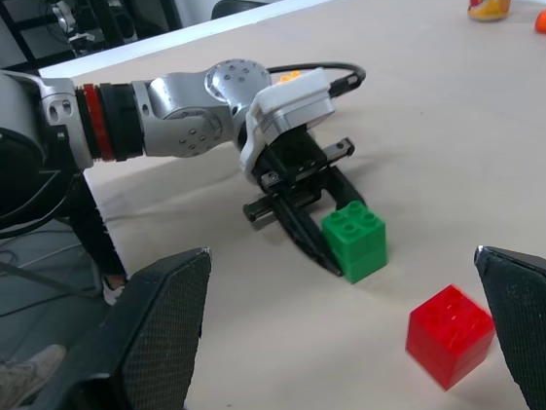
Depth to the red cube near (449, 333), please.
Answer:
17.7 cm.
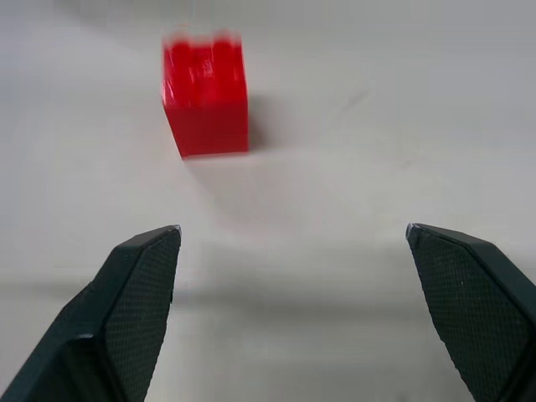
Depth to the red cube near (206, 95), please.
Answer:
11.5 cm.
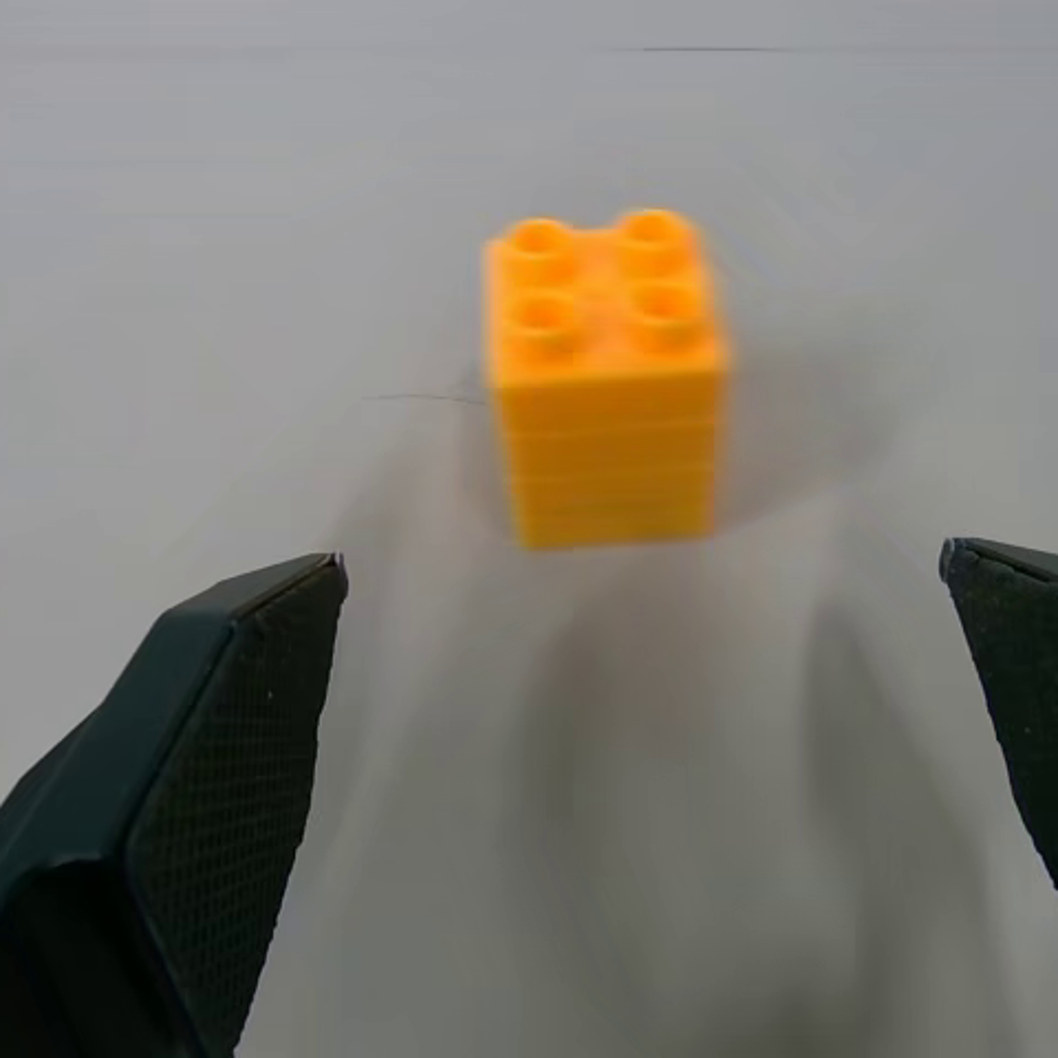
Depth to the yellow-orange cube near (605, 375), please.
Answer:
11.1 cm.
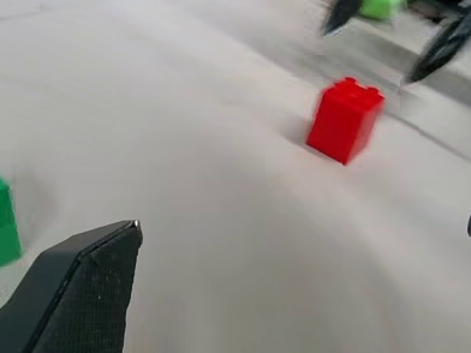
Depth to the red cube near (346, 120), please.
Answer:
27.8 cm.
